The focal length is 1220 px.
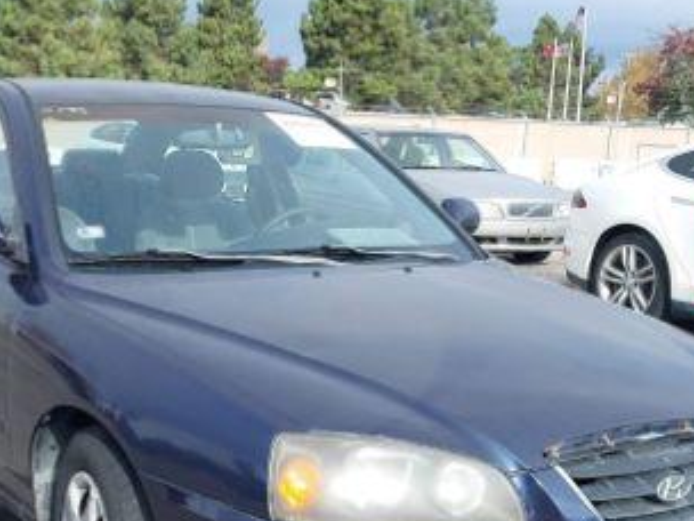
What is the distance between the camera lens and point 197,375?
2.80 metres

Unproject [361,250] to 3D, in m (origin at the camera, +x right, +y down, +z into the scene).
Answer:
(0.04, -0.03, 3.98)

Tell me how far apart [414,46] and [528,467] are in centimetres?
4783

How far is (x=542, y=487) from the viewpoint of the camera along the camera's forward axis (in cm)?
262

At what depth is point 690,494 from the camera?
2.88 m

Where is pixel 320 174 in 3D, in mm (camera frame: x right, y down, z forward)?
(-96, -299, 4349)

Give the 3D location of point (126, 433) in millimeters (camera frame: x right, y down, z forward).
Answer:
(-520, 407, 2842)

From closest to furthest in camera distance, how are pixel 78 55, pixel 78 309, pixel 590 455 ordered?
1. pixel 590 455
2. pixel 78 309
3. pixel 78 55

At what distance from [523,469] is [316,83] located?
42524mm

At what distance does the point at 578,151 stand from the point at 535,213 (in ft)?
74.2

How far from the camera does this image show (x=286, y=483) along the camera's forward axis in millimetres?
2547

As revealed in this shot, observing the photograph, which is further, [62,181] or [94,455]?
[62,181]

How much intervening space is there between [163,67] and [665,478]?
43919 mm

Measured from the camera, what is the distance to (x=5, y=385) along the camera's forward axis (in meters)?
3.48

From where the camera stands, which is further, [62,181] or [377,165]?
[377,165]

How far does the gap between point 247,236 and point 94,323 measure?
0.83 metres

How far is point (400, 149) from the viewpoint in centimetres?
1505

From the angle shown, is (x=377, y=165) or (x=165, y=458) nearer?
(x=165, y=458)

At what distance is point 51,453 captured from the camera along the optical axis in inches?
132

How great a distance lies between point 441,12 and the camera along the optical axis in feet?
188

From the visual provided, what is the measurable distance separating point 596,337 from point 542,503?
0.84 metres

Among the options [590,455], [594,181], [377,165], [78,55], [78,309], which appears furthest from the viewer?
[78,55]

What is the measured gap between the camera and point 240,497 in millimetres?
2565
